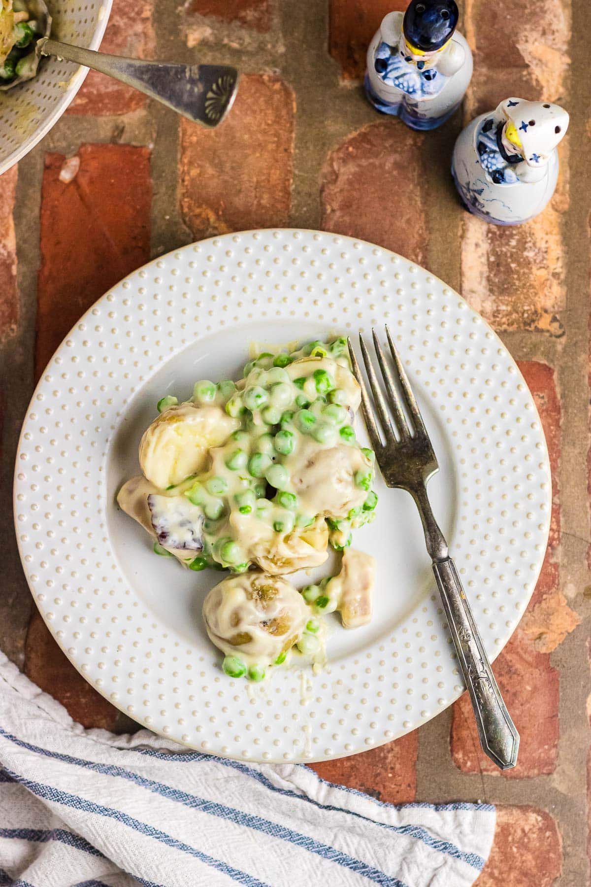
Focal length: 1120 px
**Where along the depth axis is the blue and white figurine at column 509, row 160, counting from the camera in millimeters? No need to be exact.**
464 millimetres

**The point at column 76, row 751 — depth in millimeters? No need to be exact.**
494 millimetres

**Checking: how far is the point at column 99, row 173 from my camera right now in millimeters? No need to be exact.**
511 millimetres

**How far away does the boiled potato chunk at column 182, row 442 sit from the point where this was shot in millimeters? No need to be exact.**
452 millimetres

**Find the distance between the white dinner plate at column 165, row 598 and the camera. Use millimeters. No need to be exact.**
486 millimetres

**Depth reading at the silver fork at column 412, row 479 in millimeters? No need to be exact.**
482 millimetres

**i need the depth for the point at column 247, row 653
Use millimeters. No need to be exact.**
465 millimetres

